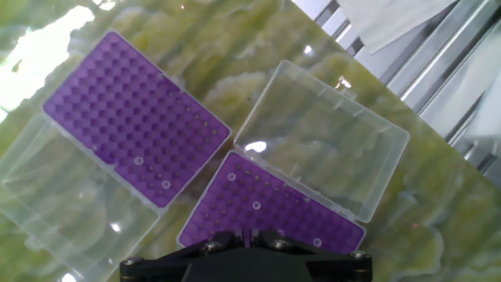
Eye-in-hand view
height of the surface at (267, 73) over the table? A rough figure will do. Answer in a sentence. Relative to the table, the height of the surface at (267, 73) is 0 centimeters.
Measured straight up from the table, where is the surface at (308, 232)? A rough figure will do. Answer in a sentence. Relative to the table, the height of the surface at (308, 232) is 5 centimeters.
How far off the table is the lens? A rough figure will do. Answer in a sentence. The camera is 32 centimeters above the table.
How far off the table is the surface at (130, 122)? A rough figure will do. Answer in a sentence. Measured up from the table, the surface at (130, 122) is at 4 centimeters.
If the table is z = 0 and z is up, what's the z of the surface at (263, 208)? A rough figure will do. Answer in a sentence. The surface at (263, 208) is 5 centimeters above the table.
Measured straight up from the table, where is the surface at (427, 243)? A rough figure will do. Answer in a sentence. Measured up from the table, the surface at (427, 243) is at 0 centimeters.
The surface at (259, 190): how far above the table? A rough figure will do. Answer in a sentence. Relative to the table, the height of the surface at (259, 190) is 5 centimeters.
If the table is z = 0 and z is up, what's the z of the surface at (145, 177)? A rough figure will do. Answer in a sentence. The surface at (145, 177) is 4 centimeters above the table.
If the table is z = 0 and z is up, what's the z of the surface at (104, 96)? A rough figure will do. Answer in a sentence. Measured up from the table, the surface at (104, 96) is at 4 centimeters.
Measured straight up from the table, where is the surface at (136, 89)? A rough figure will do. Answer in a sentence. Measured up from the table, the surface at (136, 89) is at 4 centimeters.
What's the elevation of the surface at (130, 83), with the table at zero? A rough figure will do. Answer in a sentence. Measured up from the table, the surface at (130, 83) is at 4 centimeters.
